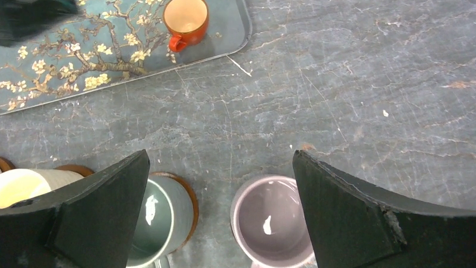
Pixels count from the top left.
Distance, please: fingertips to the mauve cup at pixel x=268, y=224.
22.4 cm
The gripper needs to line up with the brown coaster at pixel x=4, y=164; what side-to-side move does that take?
32.3 cm to the left
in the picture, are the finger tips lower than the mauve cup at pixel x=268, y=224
No
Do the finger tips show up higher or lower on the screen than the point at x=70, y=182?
Higher
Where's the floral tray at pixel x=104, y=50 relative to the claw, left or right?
Left
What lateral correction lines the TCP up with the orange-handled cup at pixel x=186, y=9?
5.0 cm to the left
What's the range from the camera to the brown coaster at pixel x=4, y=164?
37.8 cm
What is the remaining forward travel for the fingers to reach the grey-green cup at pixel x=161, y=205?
5.6 cm
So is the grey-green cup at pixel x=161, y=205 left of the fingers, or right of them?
Left
